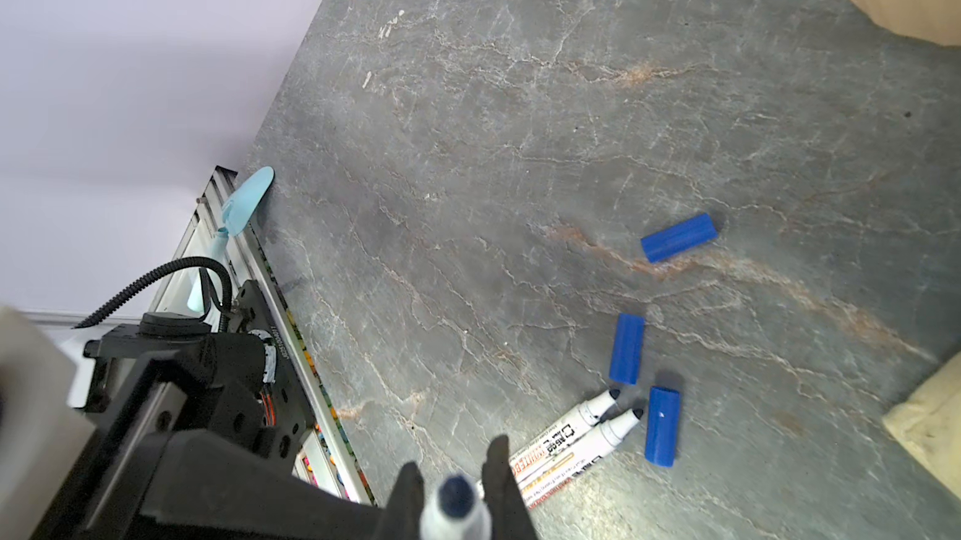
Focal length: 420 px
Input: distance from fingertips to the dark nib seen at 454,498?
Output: It measures 3.8 cm.
